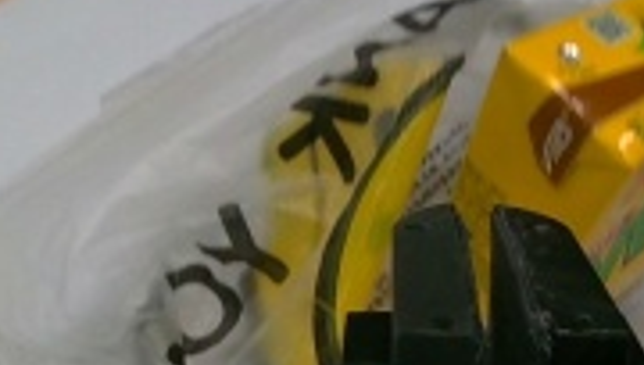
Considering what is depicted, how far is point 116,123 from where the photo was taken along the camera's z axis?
0.284m

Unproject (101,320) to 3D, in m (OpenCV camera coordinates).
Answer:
(-0.065, 0.041, 0.234)

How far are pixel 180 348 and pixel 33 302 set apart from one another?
4.7cm

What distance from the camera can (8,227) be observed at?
10.16 inches

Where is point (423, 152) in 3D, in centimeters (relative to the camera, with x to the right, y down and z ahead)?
(2.7, -0.8, 20.7)

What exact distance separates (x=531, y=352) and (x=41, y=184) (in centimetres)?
22.3

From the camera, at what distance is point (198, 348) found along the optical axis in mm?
228

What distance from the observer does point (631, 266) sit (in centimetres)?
22.1

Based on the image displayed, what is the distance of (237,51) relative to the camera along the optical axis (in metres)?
0.309

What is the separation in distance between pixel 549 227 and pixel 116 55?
0.816ft

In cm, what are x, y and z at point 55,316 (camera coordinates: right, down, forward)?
(-7.8, 4.0, 23.5)

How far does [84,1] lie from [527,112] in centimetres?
22.4

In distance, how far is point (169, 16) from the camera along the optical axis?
331 mm

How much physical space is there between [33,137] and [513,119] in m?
0.182

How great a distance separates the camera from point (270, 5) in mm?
335

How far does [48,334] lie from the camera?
9.14 inches

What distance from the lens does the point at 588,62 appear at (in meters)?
0.168
